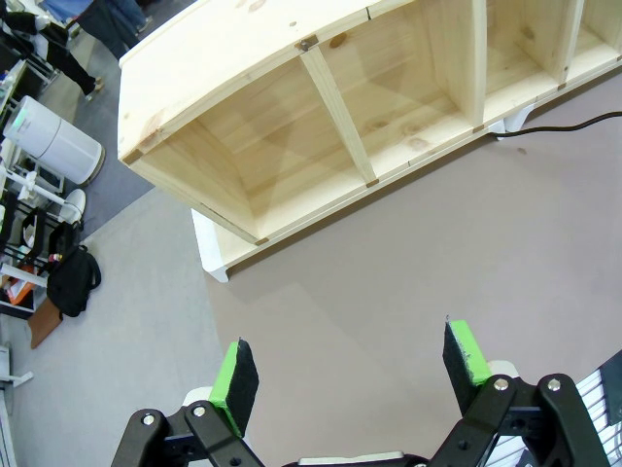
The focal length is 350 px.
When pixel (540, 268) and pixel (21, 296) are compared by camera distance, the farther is pixel (21, 296).
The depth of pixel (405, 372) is 463 mm.
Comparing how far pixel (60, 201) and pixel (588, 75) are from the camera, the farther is pixel (60, 201).
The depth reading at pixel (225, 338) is 583 mm.
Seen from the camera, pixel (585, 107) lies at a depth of 470 mm.
